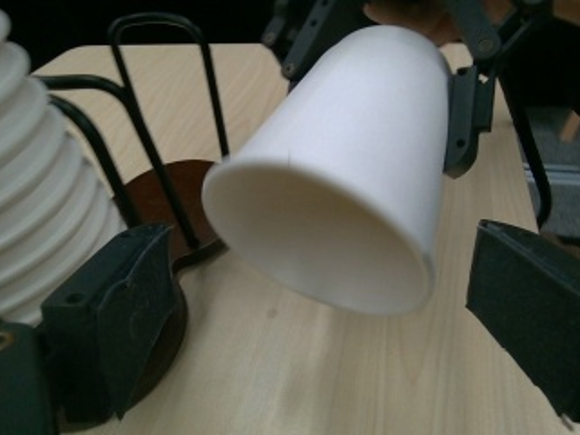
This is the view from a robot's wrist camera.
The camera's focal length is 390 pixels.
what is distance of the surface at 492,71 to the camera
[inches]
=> approximately 5.8 inches
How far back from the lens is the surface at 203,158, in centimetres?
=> approximately 34.7 centimetres
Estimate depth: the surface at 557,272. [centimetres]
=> approximately 6.4 centimetres
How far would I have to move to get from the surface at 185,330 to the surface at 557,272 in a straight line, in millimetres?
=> approximately 197 millimetres
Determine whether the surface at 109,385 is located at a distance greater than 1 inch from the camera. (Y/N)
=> Y
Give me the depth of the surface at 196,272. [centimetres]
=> approximately 25.2 centimetres
